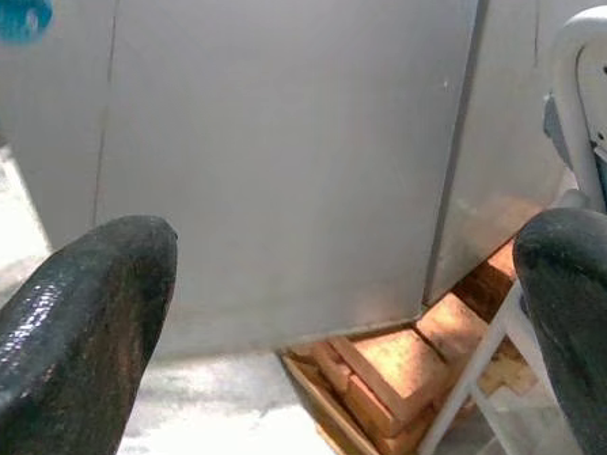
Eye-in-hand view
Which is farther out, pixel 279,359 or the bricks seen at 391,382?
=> Pixel 279,359 lies farther out.
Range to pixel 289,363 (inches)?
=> It's about 39.5 in away.
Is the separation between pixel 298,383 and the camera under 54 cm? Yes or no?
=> No
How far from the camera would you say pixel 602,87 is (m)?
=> Maybe 0.420 m.
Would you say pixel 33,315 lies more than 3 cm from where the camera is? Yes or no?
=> Yes
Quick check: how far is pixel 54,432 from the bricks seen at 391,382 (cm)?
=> Somewhere around 78.4 cm.
